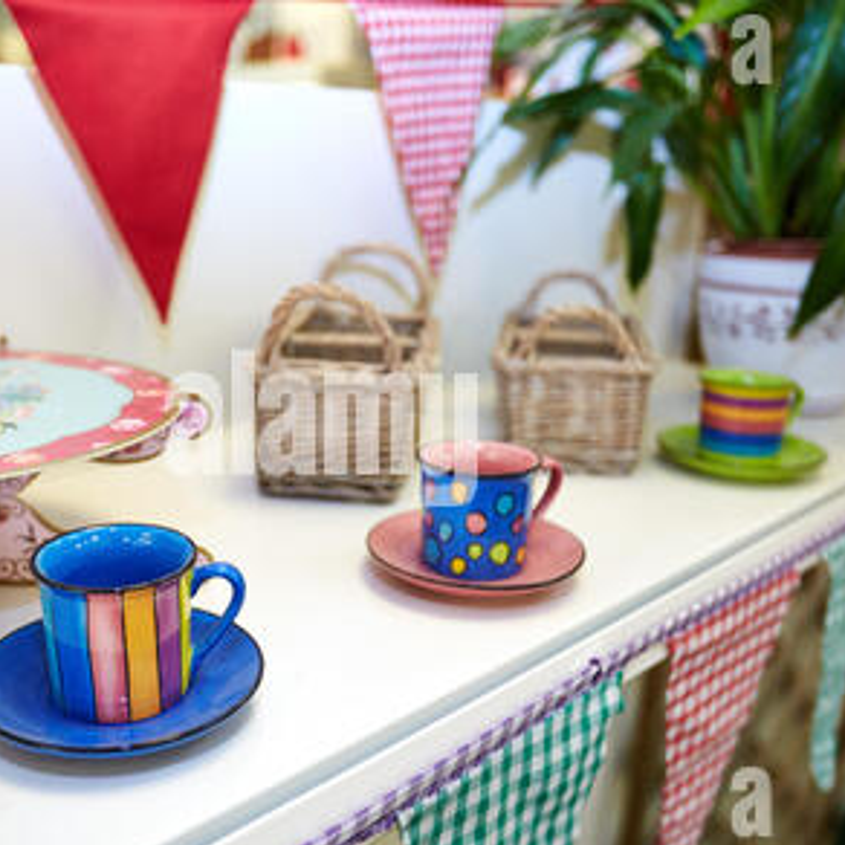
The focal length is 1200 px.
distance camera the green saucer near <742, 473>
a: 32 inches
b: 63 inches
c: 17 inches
a
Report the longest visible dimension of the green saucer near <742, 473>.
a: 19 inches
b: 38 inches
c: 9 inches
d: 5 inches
d
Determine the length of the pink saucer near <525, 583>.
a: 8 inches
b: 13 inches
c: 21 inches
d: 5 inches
d
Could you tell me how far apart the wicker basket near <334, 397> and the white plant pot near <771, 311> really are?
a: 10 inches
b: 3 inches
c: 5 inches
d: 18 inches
d
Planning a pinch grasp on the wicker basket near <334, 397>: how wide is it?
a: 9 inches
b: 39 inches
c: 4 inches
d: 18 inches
c
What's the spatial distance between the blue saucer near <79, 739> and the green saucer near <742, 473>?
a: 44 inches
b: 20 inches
b
